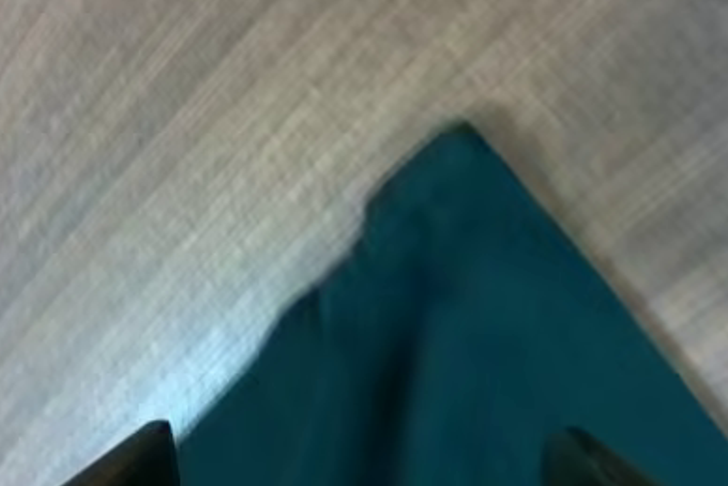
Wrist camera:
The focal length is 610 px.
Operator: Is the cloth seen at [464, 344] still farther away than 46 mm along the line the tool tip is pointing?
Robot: Yep.
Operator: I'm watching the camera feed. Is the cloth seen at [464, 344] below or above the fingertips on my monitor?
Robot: Above.
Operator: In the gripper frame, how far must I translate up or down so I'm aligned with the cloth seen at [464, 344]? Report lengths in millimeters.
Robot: 21 mm down.
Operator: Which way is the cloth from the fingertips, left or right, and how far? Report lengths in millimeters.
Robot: 23 mm to the right.
